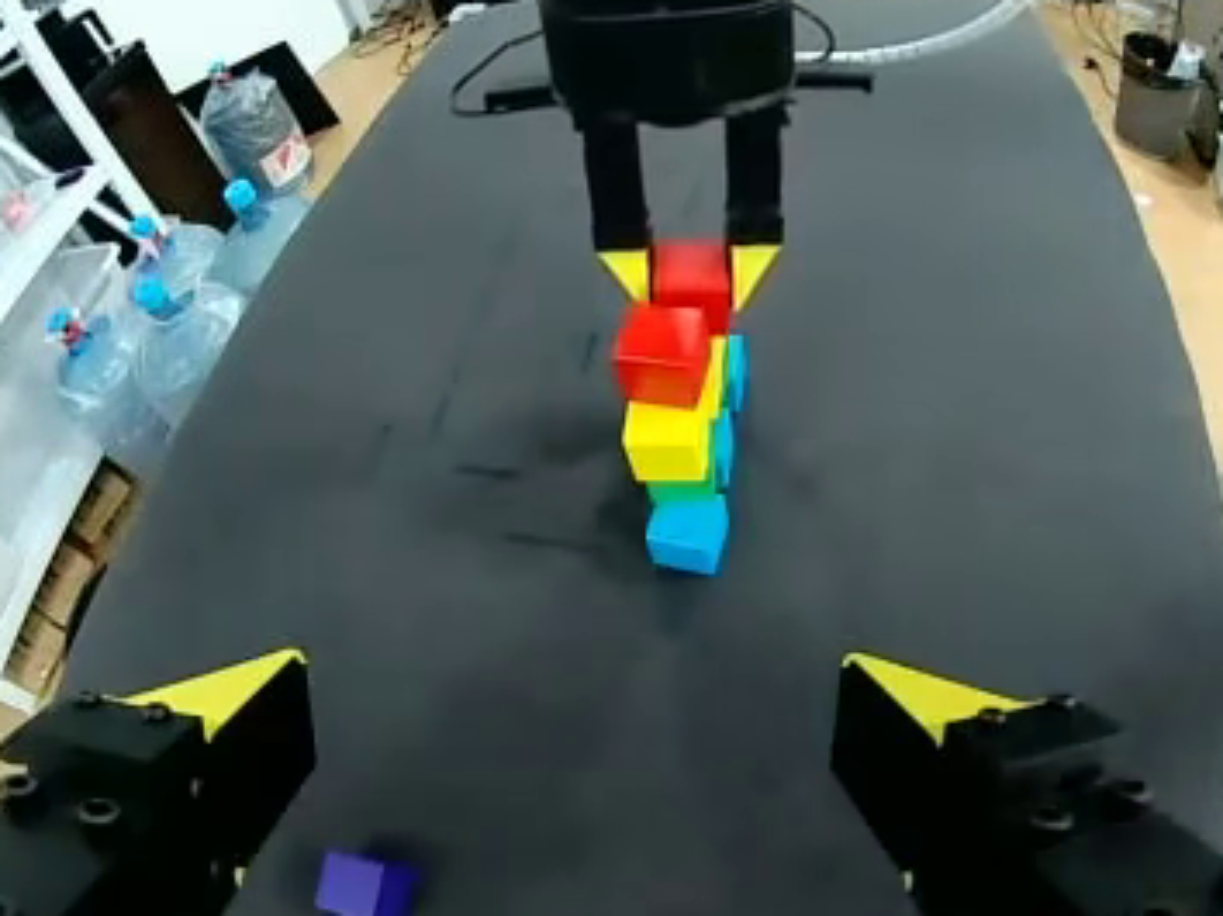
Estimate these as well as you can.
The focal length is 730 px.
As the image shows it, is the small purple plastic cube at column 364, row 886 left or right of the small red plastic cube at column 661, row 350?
left
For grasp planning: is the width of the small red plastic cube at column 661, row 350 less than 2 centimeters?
No.
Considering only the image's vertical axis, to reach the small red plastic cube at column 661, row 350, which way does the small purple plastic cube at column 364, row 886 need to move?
up
